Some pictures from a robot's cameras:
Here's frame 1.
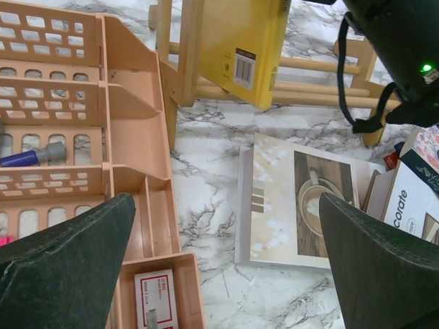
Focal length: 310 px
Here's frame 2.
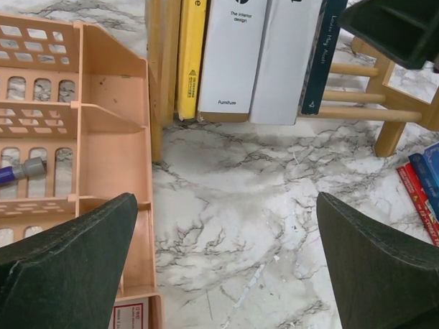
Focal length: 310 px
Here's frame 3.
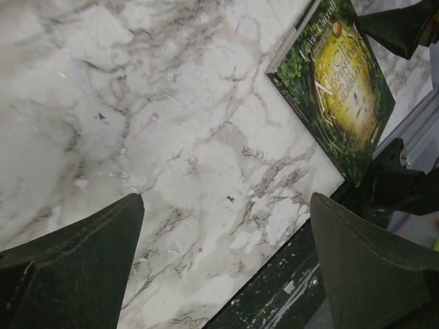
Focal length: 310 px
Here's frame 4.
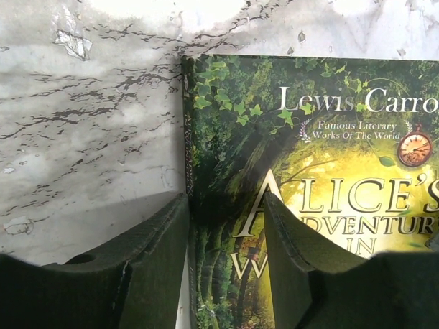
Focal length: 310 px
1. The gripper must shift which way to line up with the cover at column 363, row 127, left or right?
Pretty sure it's right.
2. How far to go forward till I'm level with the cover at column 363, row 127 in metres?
Approximately 0.023 metres.
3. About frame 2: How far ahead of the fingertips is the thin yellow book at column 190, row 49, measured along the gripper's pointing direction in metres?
Estimated 0.124 metres.
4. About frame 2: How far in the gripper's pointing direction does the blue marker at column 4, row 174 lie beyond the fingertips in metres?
Roughly 0.095 metres.
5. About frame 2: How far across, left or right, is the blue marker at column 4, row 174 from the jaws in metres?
My estimate is 0.214 metres left.
